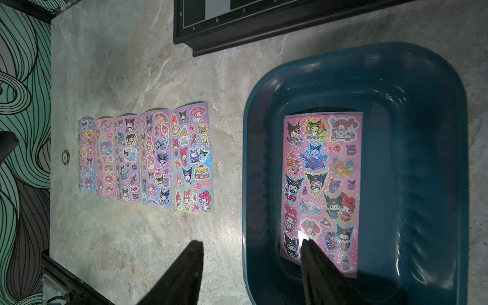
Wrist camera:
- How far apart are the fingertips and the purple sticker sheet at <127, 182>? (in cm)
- 36.7 cm
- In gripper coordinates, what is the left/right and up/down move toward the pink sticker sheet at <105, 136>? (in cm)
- left: 32.9 cm, down: 5.8 cm
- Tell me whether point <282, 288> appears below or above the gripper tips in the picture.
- below
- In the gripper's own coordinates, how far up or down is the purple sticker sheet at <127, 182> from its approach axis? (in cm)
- down: 12.8 cm
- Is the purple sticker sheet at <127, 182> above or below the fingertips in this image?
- above
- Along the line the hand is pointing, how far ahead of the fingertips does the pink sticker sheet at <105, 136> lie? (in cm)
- 29.8 cm
